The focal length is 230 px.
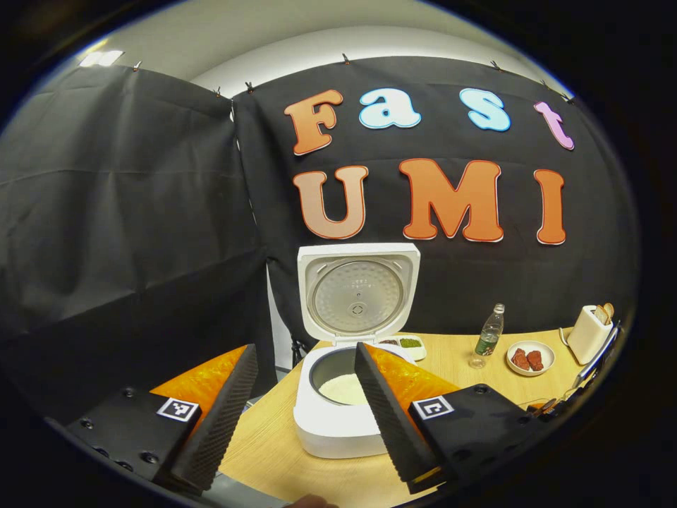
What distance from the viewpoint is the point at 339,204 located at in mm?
905

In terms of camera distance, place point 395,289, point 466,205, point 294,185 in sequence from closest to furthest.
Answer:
point 395,289 < point 466,205 < point 294,185

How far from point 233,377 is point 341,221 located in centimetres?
85.9

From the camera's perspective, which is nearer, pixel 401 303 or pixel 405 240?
pixel 401 303

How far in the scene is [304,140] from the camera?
35.32 inches

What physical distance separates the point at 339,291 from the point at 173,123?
3.162ft

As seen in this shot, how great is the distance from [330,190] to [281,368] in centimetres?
141.1

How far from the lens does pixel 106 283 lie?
333 millimetres

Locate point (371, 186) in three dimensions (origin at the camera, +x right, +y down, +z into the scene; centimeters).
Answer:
(13.0, -28.6, 81.4)

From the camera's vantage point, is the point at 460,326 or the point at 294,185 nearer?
the point at 460,326

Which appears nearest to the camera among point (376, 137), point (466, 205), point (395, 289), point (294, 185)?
point (395, 289)

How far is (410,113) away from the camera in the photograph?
0.662 metres

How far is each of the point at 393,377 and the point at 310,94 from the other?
1181 mm

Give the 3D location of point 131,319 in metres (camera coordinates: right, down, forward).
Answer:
(-0.551, 0.205, 0.395)

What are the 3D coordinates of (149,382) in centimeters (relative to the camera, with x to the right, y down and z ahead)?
(-57.1, 47.0, 40.9)

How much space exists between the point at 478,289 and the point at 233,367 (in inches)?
33.05

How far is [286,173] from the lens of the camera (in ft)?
3.320

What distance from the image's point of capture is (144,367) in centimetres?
40.9

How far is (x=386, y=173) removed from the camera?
0.770 meters

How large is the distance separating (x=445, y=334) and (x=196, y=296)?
3.184 feet

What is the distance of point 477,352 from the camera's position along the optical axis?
51.1 cm

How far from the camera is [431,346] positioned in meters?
0.697

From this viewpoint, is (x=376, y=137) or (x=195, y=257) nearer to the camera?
(x=195, y=257)
